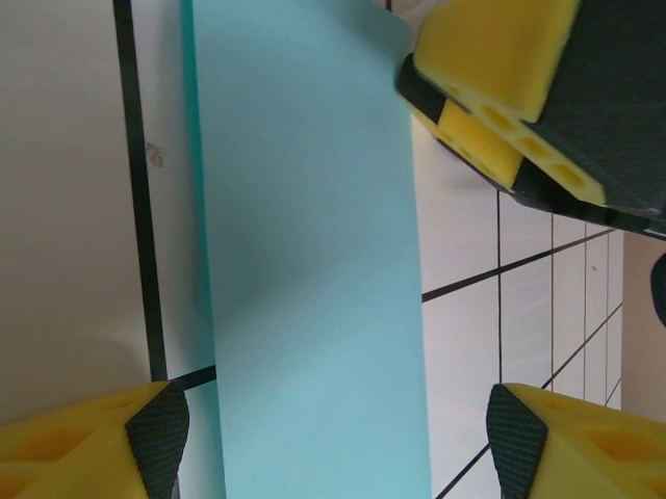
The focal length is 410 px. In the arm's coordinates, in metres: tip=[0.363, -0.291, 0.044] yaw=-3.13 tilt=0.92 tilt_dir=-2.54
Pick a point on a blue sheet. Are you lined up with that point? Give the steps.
Blue sheet: at (306, 181)
Going straight down, the gripper lands at: (249, 372)
Offset right in the picture ≈ 0.020 m
Offset up in the picture ≈ 0.057 m
Picture right, in the arm's axes = (cos(yaw), sin(yaw)) = (cos(-3.13), sin(-3.13)) = (-1.000, -0.012)
Picture up, in the arm's axes = (-sin(yaw), cos(yaw)) = (0.012, -1.000)
Move = offset right · picture right + offset up · picture up = 0.020 · (-1.000, -0.012) + 0.057 · (0.012, -1.000) = (-0.019, -0.057) m
Goal = tip + move = (0.363, -0.291) + (-0.019, -0.057) = (0.344, -0.348) m
Distance to move = √((-0.019)² + (-0.057)²) = 0.060 m
Lined up (within 0.02 m)? 0.060 ≥ 0.02, so no
